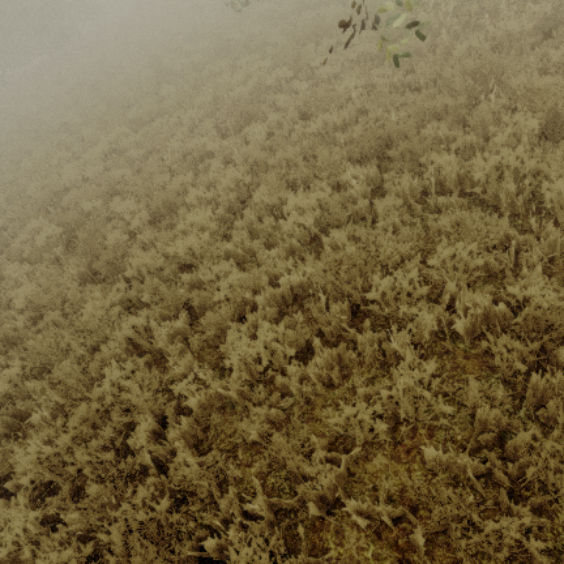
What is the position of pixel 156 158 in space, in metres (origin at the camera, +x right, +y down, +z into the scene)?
(-2.90, -2.83, 9.09)

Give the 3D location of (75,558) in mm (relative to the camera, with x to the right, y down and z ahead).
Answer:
(-1849, 2441, 3651)

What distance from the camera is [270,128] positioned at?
8.42 m

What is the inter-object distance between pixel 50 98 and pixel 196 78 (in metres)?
10.6

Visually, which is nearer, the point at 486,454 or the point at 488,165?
the point at 486,454

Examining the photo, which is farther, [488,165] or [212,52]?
[212,52]

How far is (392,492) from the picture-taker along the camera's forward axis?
355cm

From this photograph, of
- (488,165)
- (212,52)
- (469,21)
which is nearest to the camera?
(488,165)

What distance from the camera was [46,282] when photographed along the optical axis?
22.1 feet

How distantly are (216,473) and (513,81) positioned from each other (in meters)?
6.60

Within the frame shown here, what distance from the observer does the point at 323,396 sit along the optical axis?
4.29 meters

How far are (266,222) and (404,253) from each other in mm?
2017

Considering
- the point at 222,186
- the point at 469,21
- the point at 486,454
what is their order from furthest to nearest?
1. the point at 469,21
2. the point at 222,186
3. the point at 486,454

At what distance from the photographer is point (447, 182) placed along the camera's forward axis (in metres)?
5.52

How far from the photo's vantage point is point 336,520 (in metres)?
3.53

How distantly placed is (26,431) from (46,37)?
1212 inches

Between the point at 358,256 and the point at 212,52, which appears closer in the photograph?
the point at 358,256

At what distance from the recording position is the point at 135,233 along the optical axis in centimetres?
774

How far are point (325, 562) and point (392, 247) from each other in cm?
316

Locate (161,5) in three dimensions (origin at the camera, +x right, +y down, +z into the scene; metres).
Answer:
(-8.47, -19.33, 27.23)

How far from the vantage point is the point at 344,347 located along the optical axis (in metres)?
4.30

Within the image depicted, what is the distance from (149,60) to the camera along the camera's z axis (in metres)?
15.5

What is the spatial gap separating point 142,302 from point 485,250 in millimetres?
4506
